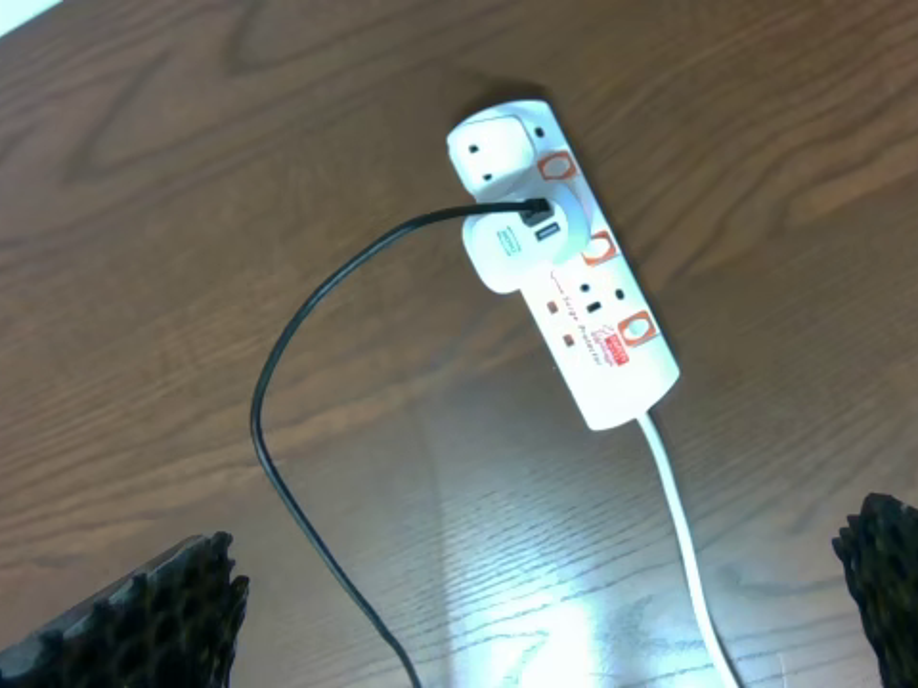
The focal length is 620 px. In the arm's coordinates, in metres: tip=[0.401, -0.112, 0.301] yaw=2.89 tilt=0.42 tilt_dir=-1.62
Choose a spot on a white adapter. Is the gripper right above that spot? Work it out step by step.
White adapter: pixel (546, 257)
Spot straight below the gripper: (562, 387)
Gap right in the image ≈ -0.008 m
Gap up in the image ≈ 0.078 m
Image right, in the arm's axes = (cos(yaw), sin(yaw)) = (cos(2.89), sin(2.89)) = (-0.969, 0.249)
Image up, in the arm's axes = (-sin(yaw), cos(yaw)) = (-0.249, -0.969)
Move = gap right × image right + gap up × image up = -0.008 × (-0.969, 0.249) + 0.078 × (-0.249, -0.969) = (-0.012, -0.078) m
Target = tip + move = (0.401, -0.112) + (-0.012, -0.078) = (0.389, -0.190) m
Length of the move = √((-0.012)² + (-0.078)²) = 0.079 m
Lined up (within 0.02 m)? 0.079 ≥ 0.02, so no
